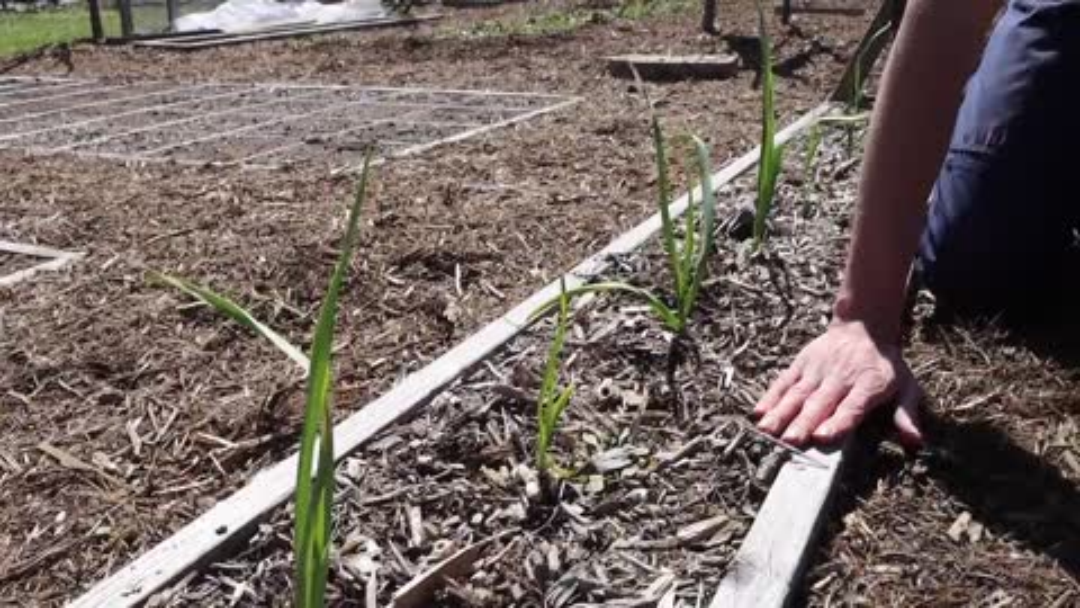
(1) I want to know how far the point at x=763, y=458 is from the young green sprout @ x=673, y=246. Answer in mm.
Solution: 312 mm
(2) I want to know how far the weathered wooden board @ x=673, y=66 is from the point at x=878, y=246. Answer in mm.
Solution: 2725 mm
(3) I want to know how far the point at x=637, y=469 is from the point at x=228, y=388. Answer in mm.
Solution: 518 mm
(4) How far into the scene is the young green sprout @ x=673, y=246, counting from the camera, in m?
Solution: 1.774 m
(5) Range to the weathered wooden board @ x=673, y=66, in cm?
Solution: 427.7 cm
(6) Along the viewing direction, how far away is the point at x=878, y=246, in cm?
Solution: 161.4 cm
